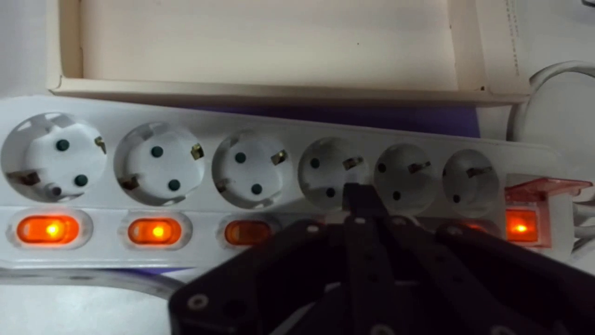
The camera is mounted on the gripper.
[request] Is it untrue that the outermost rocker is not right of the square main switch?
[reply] no
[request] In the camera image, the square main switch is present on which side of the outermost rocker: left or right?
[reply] right
